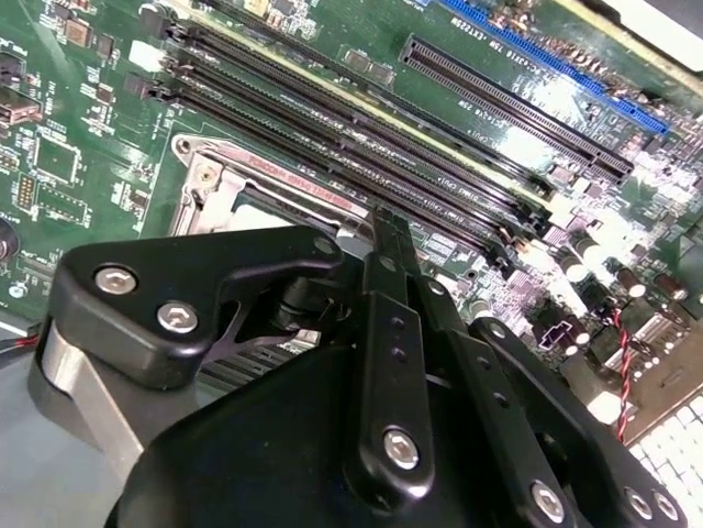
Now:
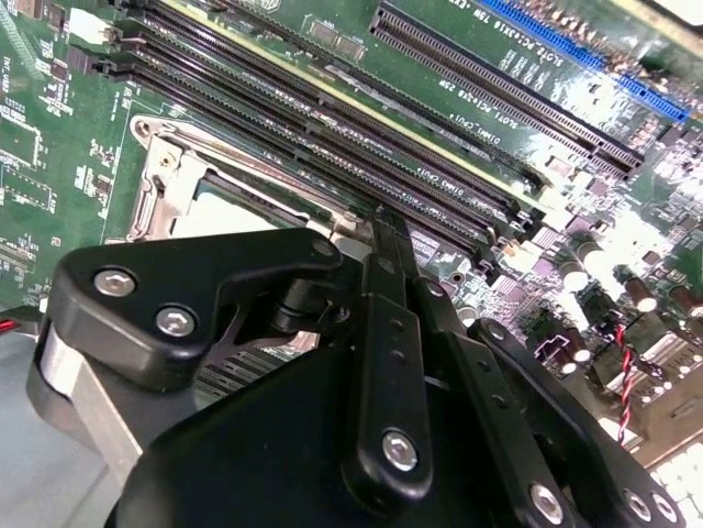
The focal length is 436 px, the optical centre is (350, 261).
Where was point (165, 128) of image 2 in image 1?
[206, 145]
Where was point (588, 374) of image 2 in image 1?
[586, 355]
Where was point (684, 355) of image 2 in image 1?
[669, 333]
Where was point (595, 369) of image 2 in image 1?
[593, 350]
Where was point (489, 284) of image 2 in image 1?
[504, 278]
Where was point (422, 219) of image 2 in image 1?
[441, 222]
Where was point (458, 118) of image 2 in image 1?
[475, 133]
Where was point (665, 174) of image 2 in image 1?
[648, 178]
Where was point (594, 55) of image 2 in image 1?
[594, 81]
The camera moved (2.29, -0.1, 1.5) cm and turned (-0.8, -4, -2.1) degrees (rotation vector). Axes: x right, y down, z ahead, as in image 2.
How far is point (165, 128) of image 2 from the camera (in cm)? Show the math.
In image 1: (206, 145)
Lens distortion: small
Without the rotation = (206, 145) rotated by (0.8, 4, 2.1) degrees = (243, 136)
Disparity in x = 243 - 165 = 78 px
Pixels from centre = 243 - 350 = -107 px
Depth = (focal length · move right - pixels from centre · move ahead) / disparity = (436 · 2.29 - (-107) · 1.5) / 78 = (998.44 - (-160.5)) / 78 = 1158.94 / 78 = 14.9 cm
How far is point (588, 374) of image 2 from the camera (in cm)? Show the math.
In image 1: (586, 355)
Lens distortion: small
Without the rotation = (586, 355) rotated by (0.8, 4, 2.1) degrees = (622, 362)
Disparity in x = 622 - 588 = 34 px
Pixels from centre = 622 - 350 = 272 px
Depth = (focal length · move right - pixels from centre · move ahead) / disparity = (436 · 2.29 - 272 · 1.5) / 34 = (998.44 - 408) / 34 = 590.44 / 34 = 17.4 cm
